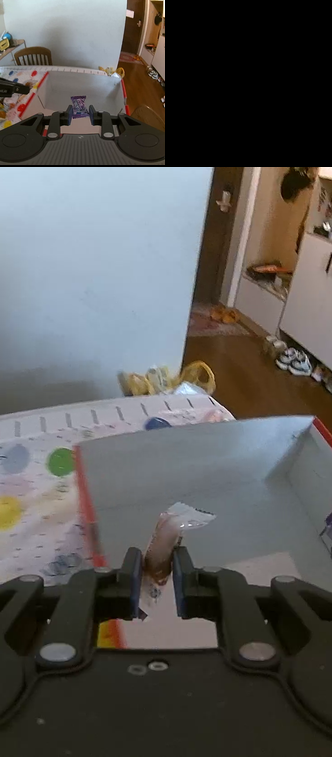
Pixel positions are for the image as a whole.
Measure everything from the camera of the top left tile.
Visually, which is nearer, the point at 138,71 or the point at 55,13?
the point at 55,13

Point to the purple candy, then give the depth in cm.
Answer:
(80, 107), 13.8 cm

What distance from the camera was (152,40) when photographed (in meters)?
2.003

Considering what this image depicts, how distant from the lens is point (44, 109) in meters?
0.332

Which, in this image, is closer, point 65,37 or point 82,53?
point 65,37

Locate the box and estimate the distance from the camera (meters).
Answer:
(81, 81), 0.350 meters

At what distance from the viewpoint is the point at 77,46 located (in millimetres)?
1103

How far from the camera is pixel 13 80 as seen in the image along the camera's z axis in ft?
1.513

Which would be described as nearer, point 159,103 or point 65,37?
point 65,37

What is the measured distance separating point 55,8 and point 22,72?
81.7 centimetres

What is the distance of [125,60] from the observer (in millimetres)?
2258

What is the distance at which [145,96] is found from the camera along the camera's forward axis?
136.4 centimetres

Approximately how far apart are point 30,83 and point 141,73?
7.090 feet

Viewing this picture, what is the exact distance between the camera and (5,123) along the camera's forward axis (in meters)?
0.259

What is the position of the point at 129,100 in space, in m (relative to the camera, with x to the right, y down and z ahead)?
(0.725, 0.278, 1.304)

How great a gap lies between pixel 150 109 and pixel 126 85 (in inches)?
53.79

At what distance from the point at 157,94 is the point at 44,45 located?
6.725ft

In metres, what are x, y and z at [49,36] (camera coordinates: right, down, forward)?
(-0.410, -0.571, 1.025)

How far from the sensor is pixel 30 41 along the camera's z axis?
3.516ft

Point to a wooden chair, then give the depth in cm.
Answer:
(33, 55), 86.4 cm
